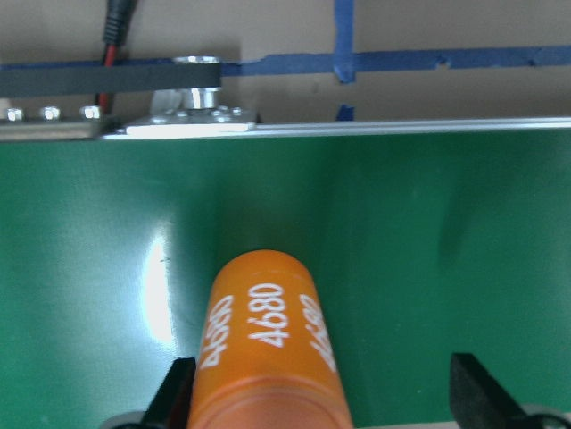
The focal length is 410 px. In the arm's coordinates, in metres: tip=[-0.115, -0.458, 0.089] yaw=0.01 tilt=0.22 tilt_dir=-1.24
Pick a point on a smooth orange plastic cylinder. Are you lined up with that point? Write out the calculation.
Smooth orange plastic cylinder: at (266, 370)
Where the gripper would land: (310, 321)
Offset right in the image ≈ -0.021 m
Offset up in the image ≈ 0.027 m (measured parallel to the ground, though from here the point appears below the landing spot)
Image right, in the arm's axes = (cos(yaw), sin(yaw)) = (cos(0.01), sin(0.01)) = (1.000, 0.010)
Image up, in the arm's axes = (-sin(yaw), cos(yaw)) = (-0.010, 1.000)
Move = offset right * image right + offset up * image up = -0.021 * (1.000, 0.010) + 0.027 * (-0.010, 1.000) = (-0.021, 0.027) m
Goal = tip + move = (-0.115, -0.458) + (-0.021, 0.027) = (-0.136, -0.431) m
Length of the move = sqrt((-0.021)^2 + 0.027^2) = 0.034 m
Lined up (within 0.02 m)? 0.034 >= 0.02, so no
